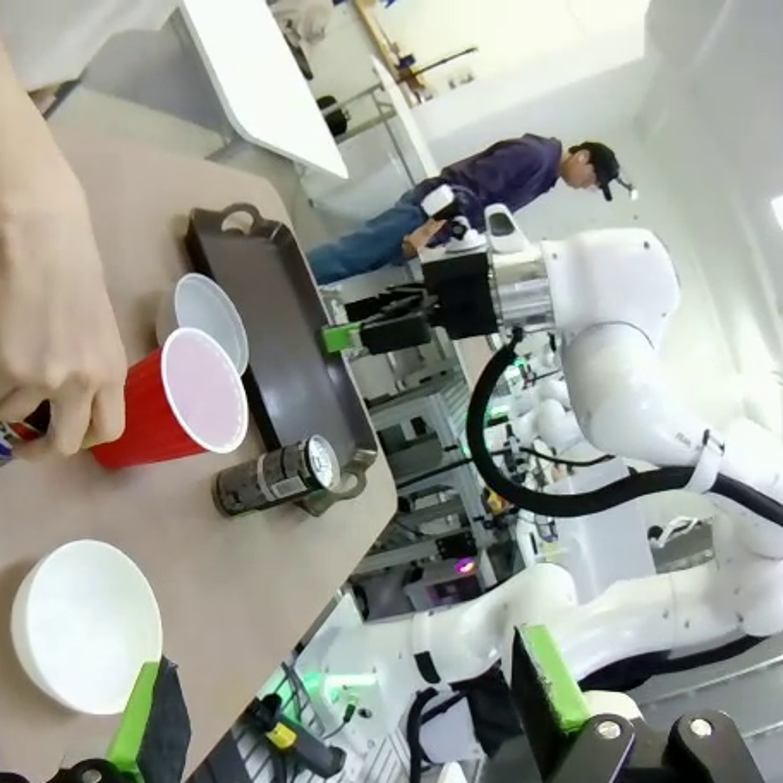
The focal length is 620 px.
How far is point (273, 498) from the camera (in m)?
0.59
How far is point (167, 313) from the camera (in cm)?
62.4
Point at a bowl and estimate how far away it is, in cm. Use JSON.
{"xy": [86, 619], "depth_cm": 39.6}
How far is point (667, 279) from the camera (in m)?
0.45
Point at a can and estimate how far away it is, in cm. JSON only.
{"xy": [304, 467], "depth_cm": 57.1}
